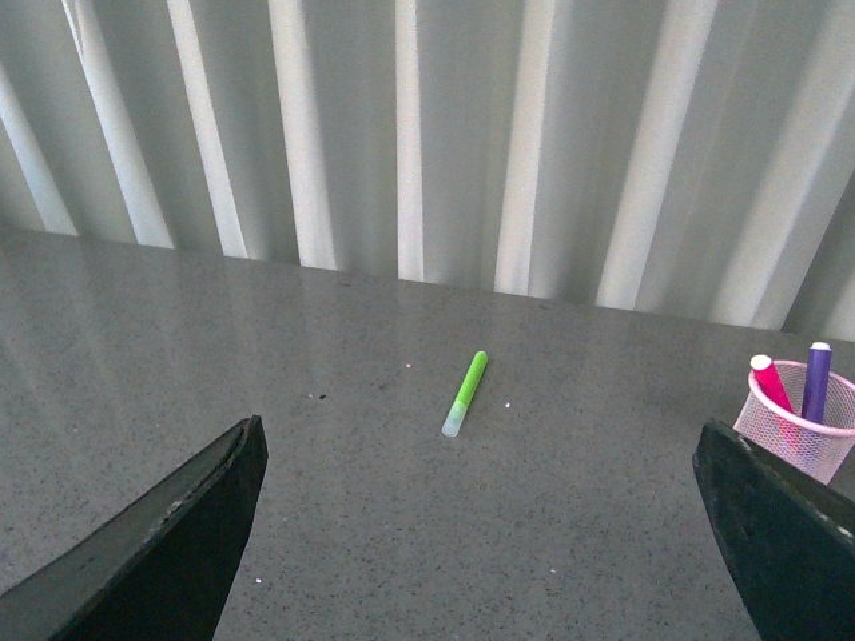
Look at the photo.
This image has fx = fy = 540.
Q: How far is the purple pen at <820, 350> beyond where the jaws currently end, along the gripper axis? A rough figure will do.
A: 28 centimeters
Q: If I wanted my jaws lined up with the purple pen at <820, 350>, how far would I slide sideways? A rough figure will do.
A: right 31 centimeters
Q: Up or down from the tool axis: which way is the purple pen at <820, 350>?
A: down
